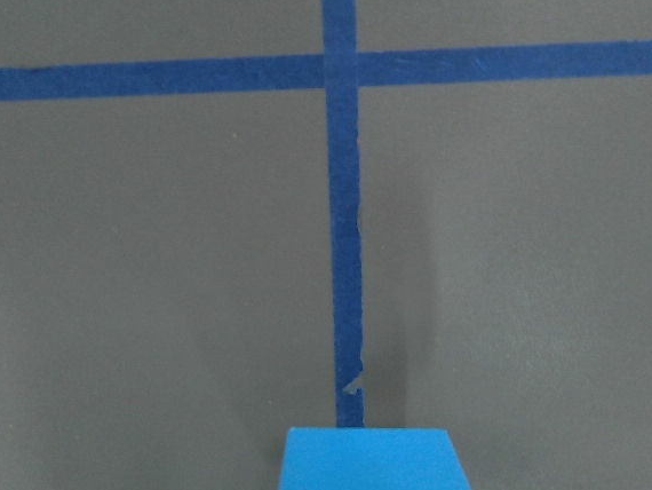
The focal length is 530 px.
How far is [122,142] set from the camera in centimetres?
16.5

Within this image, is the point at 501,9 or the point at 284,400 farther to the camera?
the point at 284,400

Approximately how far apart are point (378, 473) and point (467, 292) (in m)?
0.07

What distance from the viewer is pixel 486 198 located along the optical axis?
0.17 metres

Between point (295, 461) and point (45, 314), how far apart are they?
100 mm

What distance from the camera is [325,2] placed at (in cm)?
15.6

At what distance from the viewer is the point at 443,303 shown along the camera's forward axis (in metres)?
0.17

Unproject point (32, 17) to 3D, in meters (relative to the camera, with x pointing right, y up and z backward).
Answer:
(-0.088, 0.068, -0.158)

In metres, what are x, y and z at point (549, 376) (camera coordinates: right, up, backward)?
(0.076, -0.045, -0.180)

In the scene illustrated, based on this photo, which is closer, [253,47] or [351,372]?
[253,47]

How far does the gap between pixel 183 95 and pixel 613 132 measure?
133mm

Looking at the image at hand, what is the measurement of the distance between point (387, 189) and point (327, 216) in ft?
0.07

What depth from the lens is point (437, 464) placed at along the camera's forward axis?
0.14m

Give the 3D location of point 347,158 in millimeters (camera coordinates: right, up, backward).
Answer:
(7, 27, -166)

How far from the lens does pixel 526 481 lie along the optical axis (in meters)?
0.19

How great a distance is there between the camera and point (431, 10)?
0.16 m

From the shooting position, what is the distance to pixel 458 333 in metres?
0.18

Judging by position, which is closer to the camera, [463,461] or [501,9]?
[501,9]

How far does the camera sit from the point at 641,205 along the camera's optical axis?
0.549 ft

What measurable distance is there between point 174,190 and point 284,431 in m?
0.09

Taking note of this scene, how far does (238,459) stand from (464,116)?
140mm
